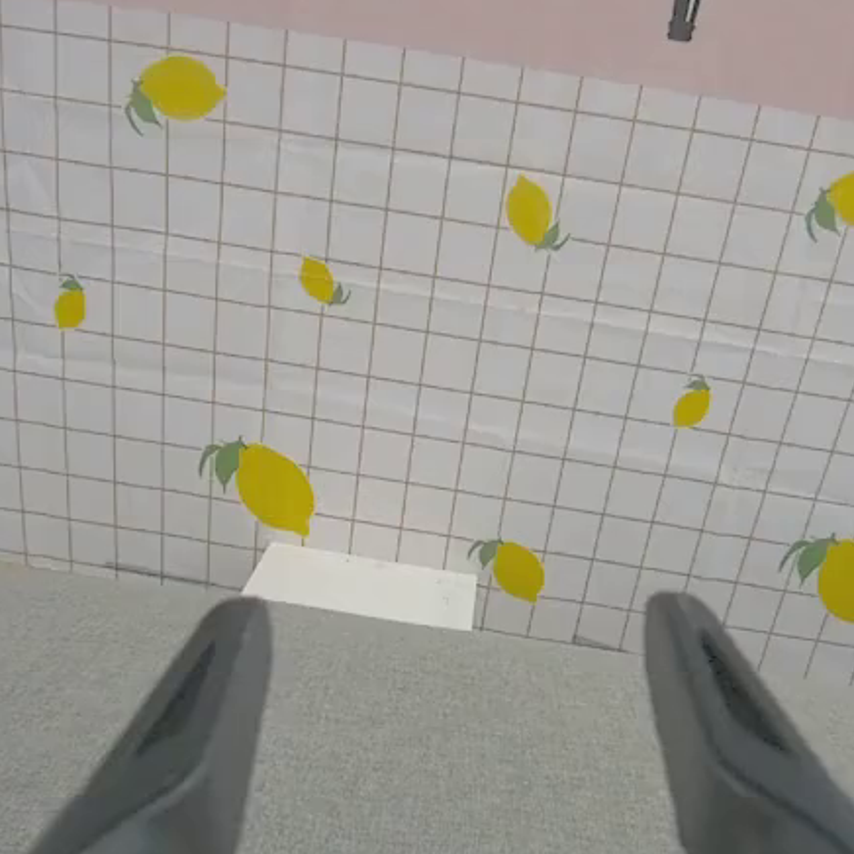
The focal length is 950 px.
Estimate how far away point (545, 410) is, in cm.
91.4
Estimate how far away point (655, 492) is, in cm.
93.9
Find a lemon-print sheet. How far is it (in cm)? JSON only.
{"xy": [206, 286], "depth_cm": 89.0}
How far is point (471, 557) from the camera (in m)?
0.99
